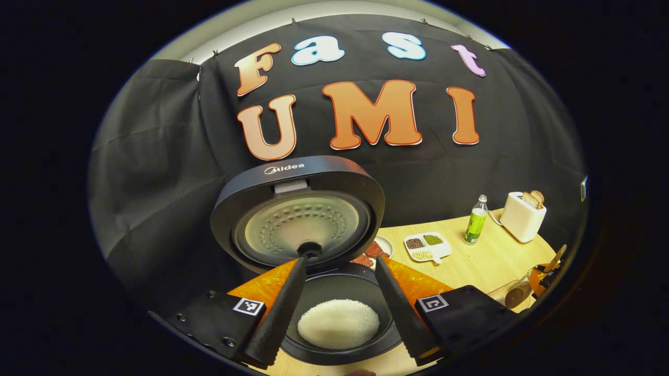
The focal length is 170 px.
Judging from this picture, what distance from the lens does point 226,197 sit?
13.8 centimetres

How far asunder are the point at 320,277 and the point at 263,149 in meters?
0.65

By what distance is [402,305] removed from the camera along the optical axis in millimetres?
67

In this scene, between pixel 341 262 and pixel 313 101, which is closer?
pixel 341 262

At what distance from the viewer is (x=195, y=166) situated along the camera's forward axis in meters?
0.60

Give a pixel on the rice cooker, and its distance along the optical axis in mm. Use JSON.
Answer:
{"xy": [334, 292], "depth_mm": 308}

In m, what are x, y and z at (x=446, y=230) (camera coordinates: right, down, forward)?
(0.486, 0.189, 0.580)

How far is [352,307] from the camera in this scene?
0.951 feet

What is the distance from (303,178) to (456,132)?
68.5 centimetres

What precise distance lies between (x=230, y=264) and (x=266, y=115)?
95.4cm

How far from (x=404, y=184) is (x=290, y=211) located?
22.19 inches

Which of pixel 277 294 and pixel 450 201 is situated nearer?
pixel 277 294

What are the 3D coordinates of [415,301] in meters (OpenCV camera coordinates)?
(0.047, 0.070, 0.066)

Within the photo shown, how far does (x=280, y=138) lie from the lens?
0.66m

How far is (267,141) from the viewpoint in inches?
26.68

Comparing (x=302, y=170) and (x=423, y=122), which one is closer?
(x=302, y=170)

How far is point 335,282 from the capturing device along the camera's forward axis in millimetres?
295

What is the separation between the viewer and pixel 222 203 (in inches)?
5.55
